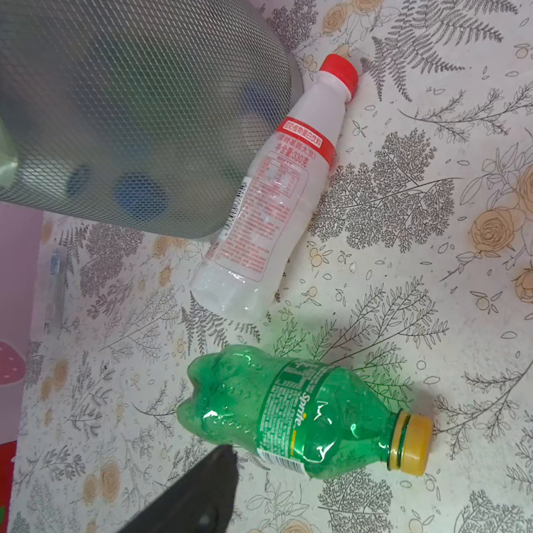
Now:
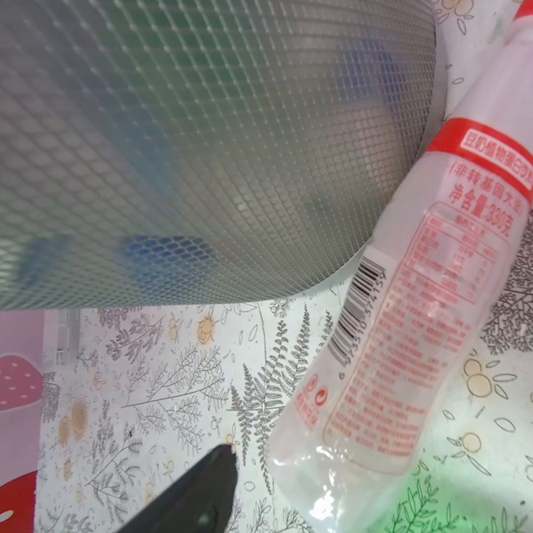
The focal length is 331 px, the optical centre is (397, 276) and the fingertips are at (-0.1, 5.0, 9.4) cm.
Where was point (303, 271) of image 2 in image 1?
[223, 212]
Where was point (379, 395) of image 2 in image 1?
[243, 240]
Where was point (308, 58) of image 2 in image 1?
[225, 93]
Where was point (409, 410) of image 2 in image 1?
[259, 248]
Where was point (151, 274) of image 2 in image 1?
[131, 199]
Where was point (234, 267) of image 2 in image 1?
[180, 202]
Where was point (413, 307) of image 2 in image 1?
[257, 197]
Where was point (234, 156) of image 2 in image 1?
[181, 145]
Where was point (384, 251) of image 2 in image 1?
[248, 176]
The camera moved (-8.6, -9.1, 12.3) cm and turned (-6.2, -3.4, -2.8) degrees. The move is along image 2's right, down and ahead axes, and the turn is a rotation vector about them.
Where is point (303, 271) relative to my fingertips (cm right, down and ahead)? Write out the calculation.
Same point in image 1: (223, 212)
Lens distortion: small
Corrected for the turn = (223, 212) rotated by (6.2, 3.4, 2.8) degrees = (247, 168)
Parallax in y = 168 - 271 = -103 px
Pixels from centre = 168 - 276 = -108 px
Depth = (focal length * move down - pixels from centre * move ahead) / parallax = (331 * (-9.1) - (-108) * 12.3) / (-103) = (-3012.1 - (-1328.4)) / (-103) = -1683.7 / (-103) = 16.3 cm
Right of the camera = (x - centre x) * depth / focal length = (303 - 397) * 16.3 / 331 = -4.6 cm
Down from the camera = (y - centre y) * depth / focal length = (271 - 276) * 16.3 / 331 = -0.2 cm
From the fingertips = (right, down, depth) - fingertips = (-4.6, -0.2, 16.3) - (-0.1, 5.0, 9.4) = (-4.5, -5.2, 6.9) cm
Would closing now pinch that exact spot? no
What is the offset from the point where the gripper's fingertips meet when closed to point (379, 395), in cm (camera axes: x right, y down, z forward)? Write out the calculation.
Same point in image 1: (243, 240)
Lens distortion: small
Corrected for the turn = (243, 240) rotated by (6.2, 3.4, 2.8) degrees = (266, 198)
Parallax in y = 198 - 395 = -197 px
Pixels from centre = 198 - 276 = -78 px
Depth = (focal length * move down - pixels from centre * move ahead) / parallax = (331 * (-9.1) - (-78) * 12.3) / (-197) = (-3012.1 - (-959.4)) / (-197) = -2052.7 / (-197) = 10.4 cm
Right of the camera: about -0.6 cm
Down from the camera: about 3.5 cm
From the fingertips = (right, down, depth) - fingertips = (-0.6, 3.5, 10.4) - (-0.1, 5.0, 9.4) = (-0.5, -1.5, 1.0) cm
Would closing now pinch that exact spot? no
